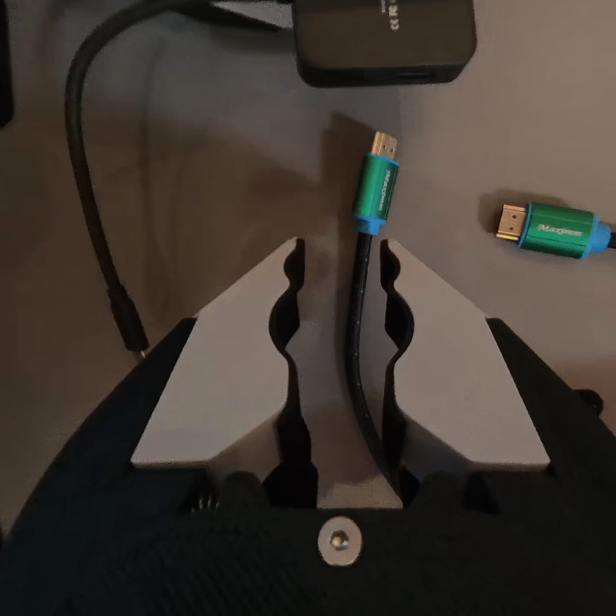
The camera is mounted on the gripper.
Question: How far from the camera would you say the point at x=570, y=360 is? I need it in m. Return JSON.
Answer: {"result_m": 0.157}

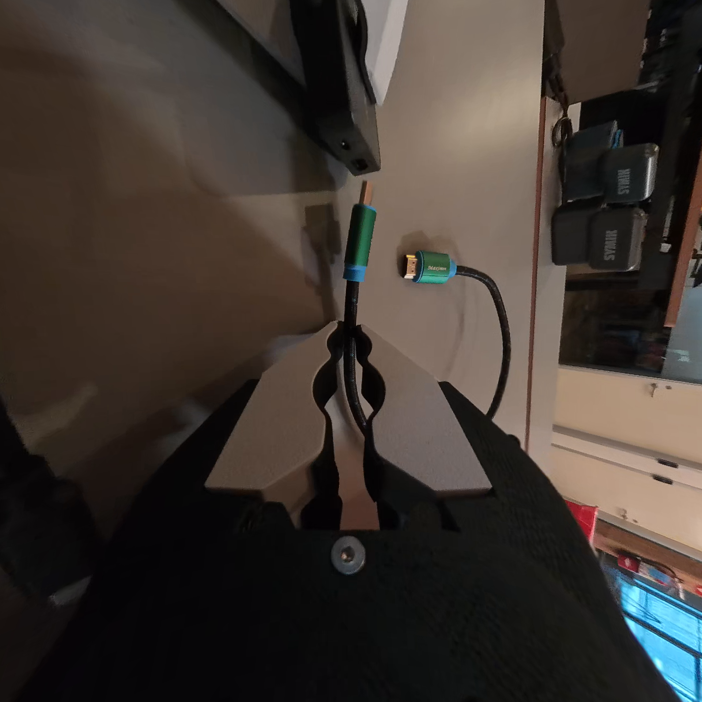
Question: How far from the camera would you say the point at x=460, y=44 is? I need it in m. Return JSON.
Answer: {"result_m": 0.195}

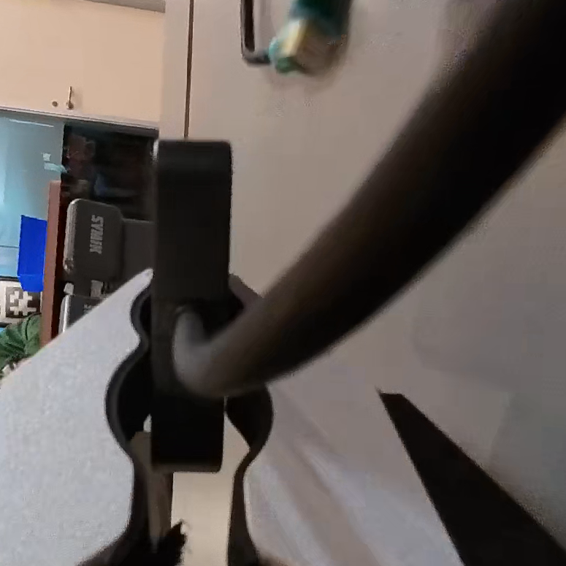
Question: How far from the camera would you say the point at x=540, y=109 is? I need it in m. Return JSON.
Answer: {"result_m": 0.043}

